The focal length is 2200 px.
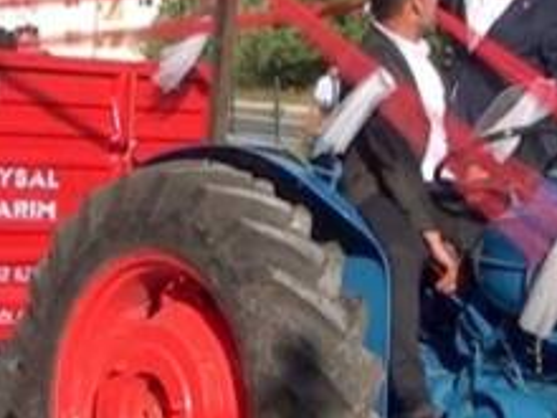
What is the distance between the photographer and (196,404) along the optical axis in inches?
264

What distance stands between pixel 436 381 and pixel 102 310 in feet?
3.84

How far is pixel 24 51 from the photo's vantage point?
8539 millimetres

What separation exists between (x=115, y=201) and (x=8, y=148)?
1383 millimetres

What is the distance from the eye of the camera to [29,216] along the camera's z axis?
8.40 meters

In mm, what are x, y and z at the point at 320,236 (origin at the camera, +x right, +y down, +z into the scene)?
(128, 86, 6755)

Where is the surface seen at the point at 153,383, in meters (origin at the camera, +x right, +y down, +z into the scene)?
(-0.39, 0.55, 6.88)

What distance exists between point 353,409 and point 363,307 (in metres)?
0.33

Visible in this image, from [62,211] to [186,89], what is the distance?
71 cm

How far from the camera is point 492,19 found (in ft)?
23.9

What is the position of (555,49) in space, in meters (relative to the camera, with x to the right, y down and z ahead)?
(0.90, -0.52, 7.23)

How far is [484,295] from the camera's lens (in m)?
6.53

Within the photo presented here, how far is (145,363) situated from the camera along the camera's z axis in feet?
22.5

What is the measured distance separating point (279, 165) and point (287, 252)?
0.45m

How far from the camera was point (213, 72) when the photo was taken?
7.04 m

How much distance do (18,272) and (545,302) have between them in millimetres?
2820

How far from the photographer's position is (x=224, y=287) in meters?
6.54

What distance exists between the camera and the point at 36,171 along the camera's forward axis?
332 inches
